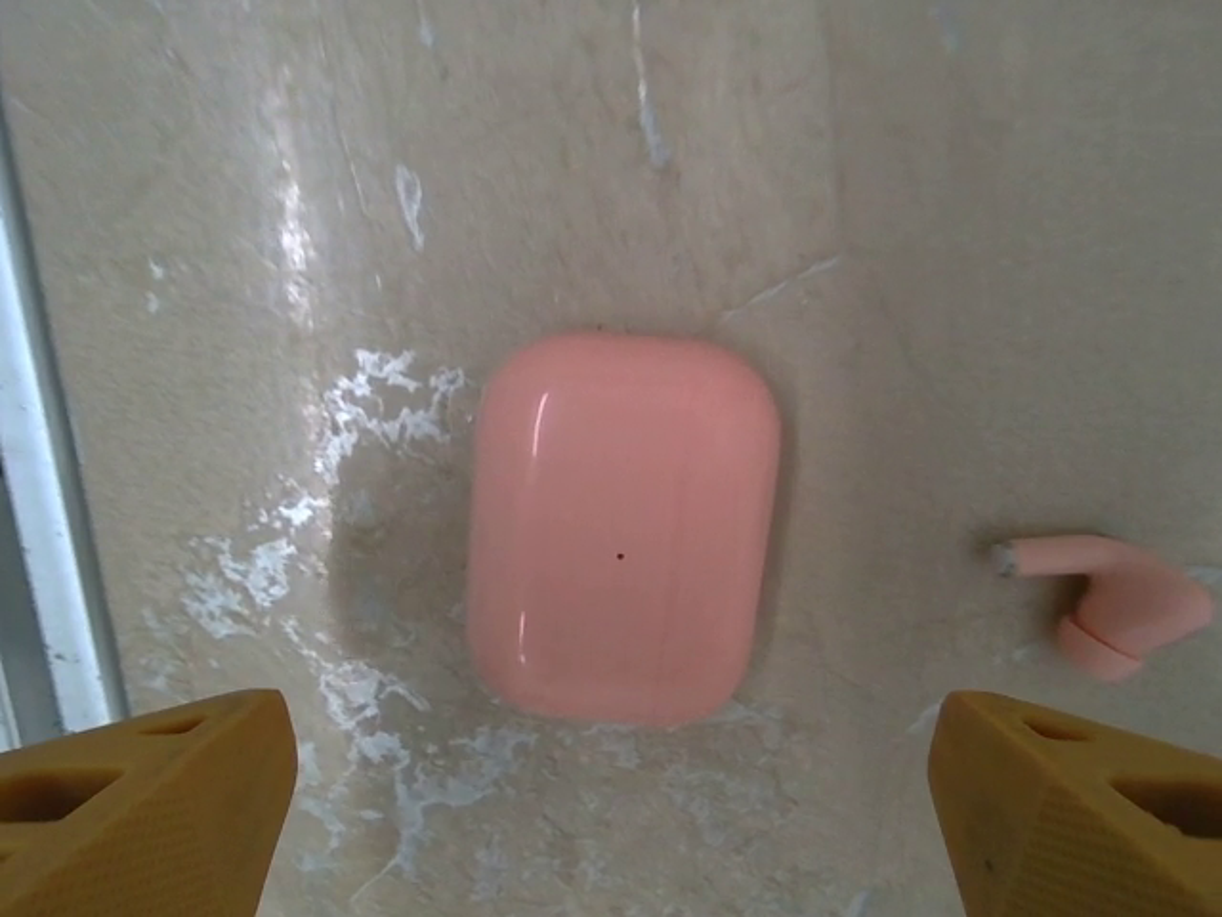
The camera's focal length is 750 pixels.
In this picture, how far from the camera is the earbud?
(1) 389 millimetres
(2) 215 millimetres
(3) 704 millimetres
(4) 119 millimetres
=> 4
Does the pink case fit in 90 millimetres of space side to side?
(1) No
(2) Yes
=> 2
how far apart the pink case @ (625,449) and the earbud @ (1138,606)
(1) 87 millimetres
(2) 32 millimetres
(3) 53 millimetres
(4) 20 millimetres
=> 1
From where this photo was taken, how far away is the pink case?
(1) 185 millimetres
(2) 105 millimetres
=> 2
